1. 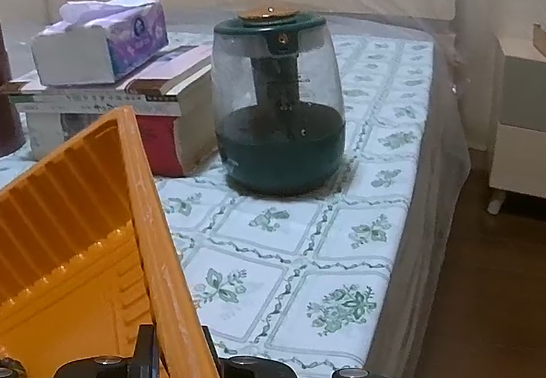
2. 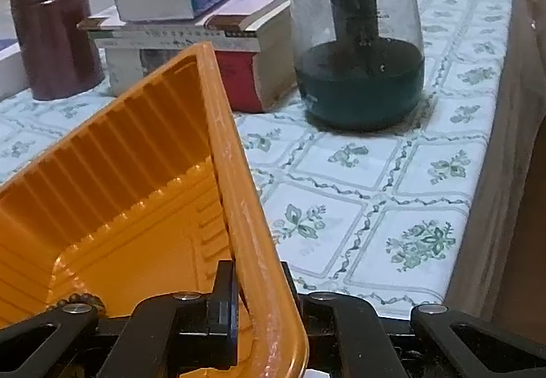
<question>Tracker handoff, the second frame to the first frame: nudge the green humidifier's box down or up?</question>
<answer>Down.</answer>
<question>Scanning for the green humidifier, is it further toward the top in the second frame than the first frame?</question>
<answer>Yes.</answer>
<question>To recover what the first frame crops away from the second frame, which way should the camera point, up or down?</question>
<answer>Down.</answer>
